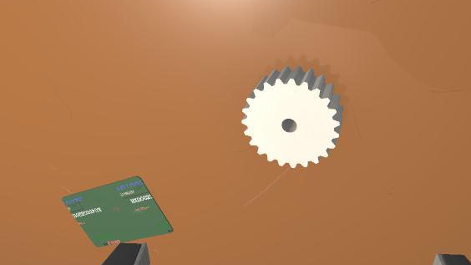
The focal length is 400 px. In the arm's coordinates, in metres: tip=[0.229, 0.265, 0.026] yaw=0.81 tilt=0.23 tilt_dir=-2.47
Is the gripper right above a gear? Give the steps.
Gear: at (296, 105)
Going straight down, the gripper lands at: (328, 124)
Gap right in the image ≈ -0.017 m
Gap up in the image ≈ 0.008 m
Image right, in the arm's axes = (cos(yaw), sin(yaw)) = (cos(0.81), sin(0.81)) = (0.689, 0.724)
Image up, in the arm's axes = (-sin(yaw), cos(yaw)) = (-0.724, 0.689)
Move = gap right × image right + gap up × image up = -0.017 × (0.689, 0.724) + 0.008 × (-0.724, 0.689) = (-0.018, -0.007) m
New position = tip + move = (0.229, 0.265) + (-0.018, -0.007) = (0.211, 0.258) m
Length of the move = √((-0.018)² + (-0.007)²) = 0.019 m
Lined up (within 0.02 m)? 0.019 < 0.02, so yes
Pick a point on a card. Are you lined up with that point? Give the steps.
Card: at (118, 212)
Going straight down, the gripper lands at: (328, 124)
Gap right in the image ≈ -0.158 m
Gap up in the image ≈ -0.115 m
Image right, in the arm's axes = (cos(yaw), sin(yaw)) = (cos(0.81), sin(0.81)) = (0.689, 0.724)
Image up, in the arm's axes = (-sin(yaw), cos(yaw)) = (-0.724, 0.689)
Move = gap right × image right + gap up × image up = -0.158 × (0.689, 0.724) + (-0.115) × (-0.724, 0.689) = (-0.026, -0.194) m
New position = tip + move = (0.229, 0.265) + (-0.026, -0.194) = (0.203, 0.071) m
Length of the move = √((-0.026)² + (-0.194)²) = 0.196 m
Lined up (within 0.02 m)? 0.196 ≥ 0.02, so no
